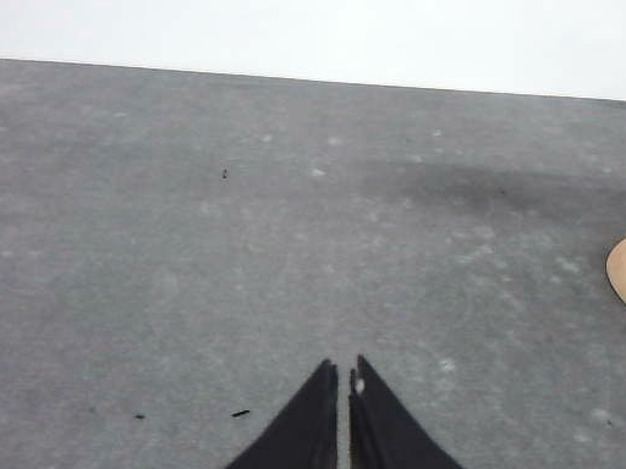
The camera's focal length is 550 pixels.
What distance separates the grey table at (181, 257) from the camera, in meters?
0.360 meters.
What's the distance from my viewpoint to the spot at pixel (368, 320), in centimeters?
31.6 centimeters.
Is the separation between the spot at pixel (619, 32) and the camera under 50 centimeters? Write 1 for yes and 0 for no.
0
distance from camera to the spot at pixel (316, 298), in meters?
0.331 meters.
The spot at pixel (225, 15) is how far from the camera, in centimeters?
66.5 centimeters.
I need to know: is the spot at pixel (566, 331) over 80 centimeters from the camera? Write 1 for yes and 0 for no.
0
